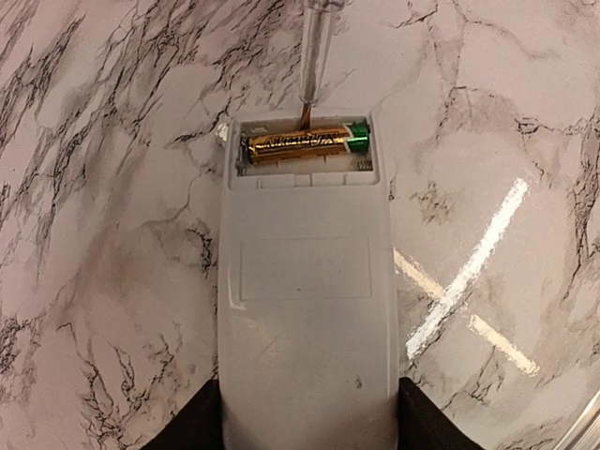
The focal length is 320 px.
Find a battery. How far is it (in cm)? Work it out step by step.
Location: (349, 138)
Opposite edges: (246, 154), (369, 136)
Size in pixels = sqrt((369 - 246)^2 + (154 - 136)^2) = 124 px
Physical size: about 4.4 cm
Distance = focal length * physical size / size in pixels = 320 * 4.4 / 124 = 11.4 cm
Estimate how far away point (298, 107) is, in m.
0.123
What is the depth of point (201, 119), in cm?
12.8
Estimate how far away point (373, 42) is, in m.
0.120
